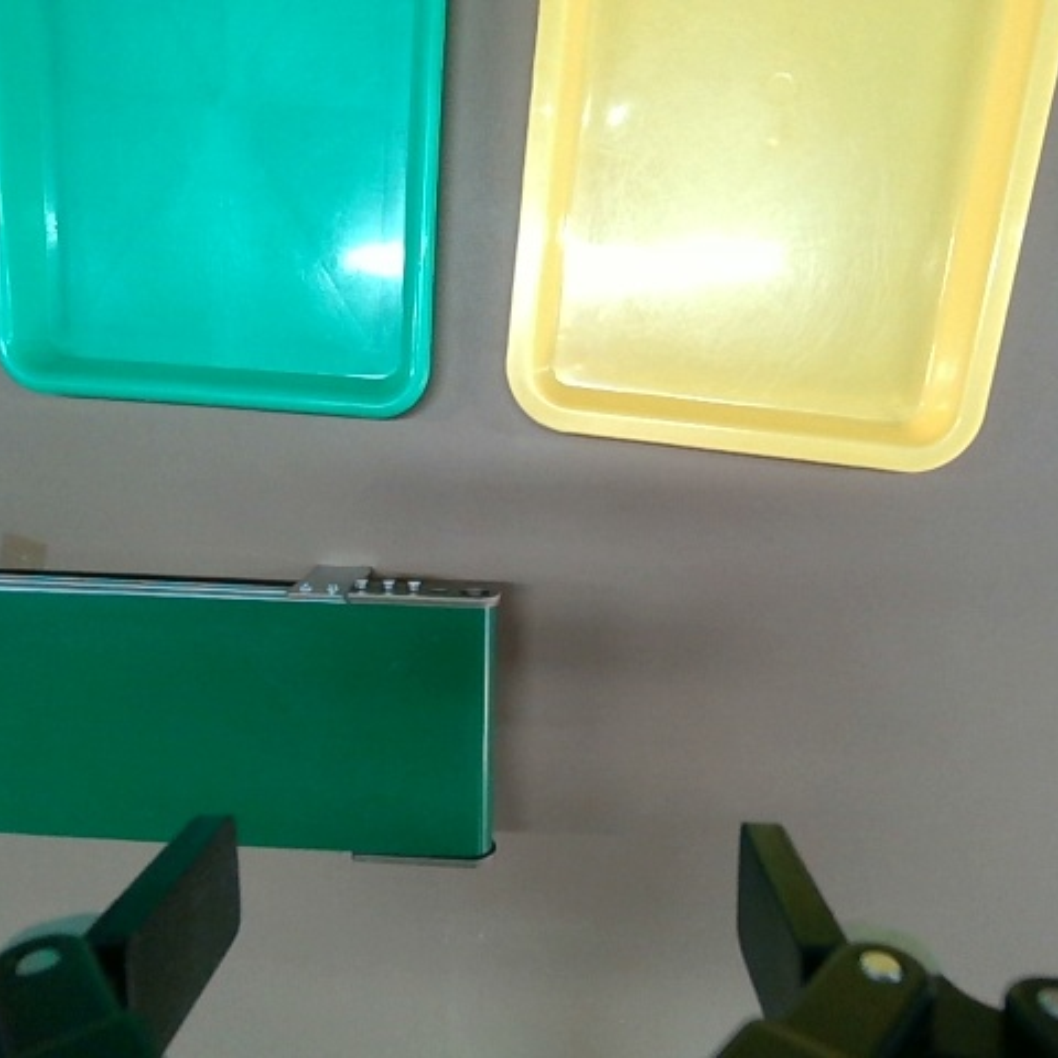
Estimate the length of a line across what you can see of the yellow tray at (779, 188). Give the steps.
Real size ≈ 26.9 cm
Edge pixels: (525, 190), (1018, 238)
Size in pixels = √((1018 − 525)² + (238 − 190)²) = 495 px
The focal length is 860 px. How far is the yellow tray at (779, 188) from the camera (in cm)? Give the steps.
Depth = focal length × real size ÷ size in pixels = 860 × 26.9 ÷ 495 = 46.7 cm
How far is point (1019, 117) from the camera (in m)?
0.445
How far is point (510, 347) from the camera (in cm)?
48.6
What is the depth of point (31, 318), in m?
0.493
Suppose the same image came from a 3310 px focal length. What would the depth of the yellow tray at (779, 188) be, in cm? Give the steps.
Depth = focal length × real size ÷ size in pixels = 3310 × 26.9 ÷ 495 = 179.9 cm
